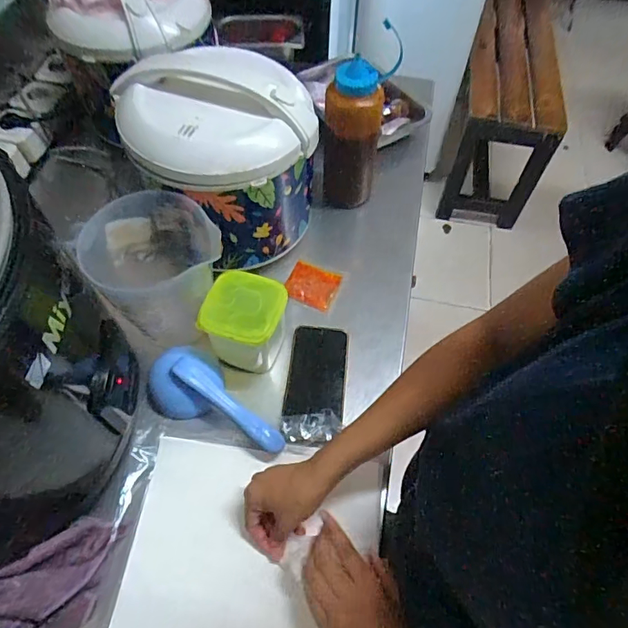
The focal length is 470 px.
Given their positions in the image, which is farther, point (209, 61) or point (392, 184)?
point (392, 184)

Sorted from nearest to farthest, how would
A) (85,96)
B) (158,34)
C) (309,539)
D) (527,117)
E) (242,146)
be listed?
(309,539) → (242,146) → (158,34) → (85,96) → (527,117)

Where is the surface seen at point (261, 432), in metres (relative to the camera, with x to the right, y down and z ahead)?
(-0.063, 0.142, 0.565)

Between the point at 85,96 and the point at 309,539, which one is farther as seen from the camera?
the point at 85,96

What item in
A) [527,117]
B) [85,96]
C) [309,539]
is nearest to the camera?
[309,539]

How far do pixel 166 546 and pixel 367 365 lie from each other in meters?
0.334

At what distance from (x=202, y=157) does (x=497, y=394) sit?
1.305ft

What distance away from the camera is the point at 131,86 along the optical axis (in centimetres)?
57.5

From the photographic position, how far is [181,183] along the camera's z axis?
0.549 m

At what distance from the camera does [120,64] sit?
670 mm

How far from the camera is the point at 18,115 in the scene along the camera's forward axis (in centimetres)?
77.9

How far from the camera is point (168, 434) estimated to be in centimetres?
58.3

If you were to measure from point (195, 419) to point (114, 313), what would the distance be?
0.166m

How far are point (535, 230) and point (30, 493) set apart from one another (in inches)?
69.71

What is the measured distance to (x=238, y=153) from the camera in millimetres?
544

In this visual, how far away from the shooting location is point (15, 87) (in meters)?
0.808

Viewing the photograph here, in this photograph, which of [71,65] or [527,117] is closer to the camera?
[71,65]

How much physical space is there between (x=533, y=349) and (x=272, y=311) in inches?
11.55

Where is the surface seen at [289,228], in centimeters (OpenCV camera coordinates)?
(-3.6, -12.5, 68.8)

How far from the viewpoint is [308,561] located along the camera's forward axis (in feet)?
1.553

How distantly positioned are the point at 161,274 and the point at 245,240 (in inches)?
5.49

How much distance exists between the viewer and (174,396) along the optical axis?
23.49 inches

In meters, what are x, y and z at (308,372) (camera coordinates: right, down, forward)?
(-0.008, 0.079, 0.634)
